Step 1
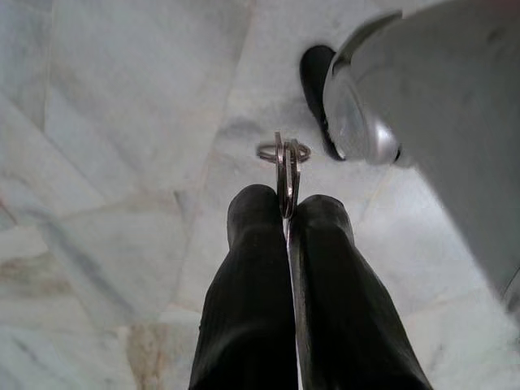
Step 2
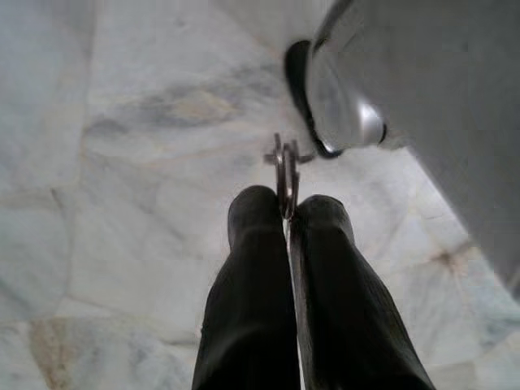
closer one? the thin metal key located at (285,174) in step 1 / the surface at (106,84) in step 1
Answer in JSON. {"result": "thin metal key located at (285,174) in step 1"}
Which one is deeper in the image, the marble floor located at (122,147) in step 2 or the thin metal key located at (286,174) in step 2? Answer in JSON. {"result": "marble floor"}
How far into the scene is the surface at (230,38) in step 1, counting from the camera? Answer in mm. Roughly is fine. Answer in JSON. {"result_mm": 552}
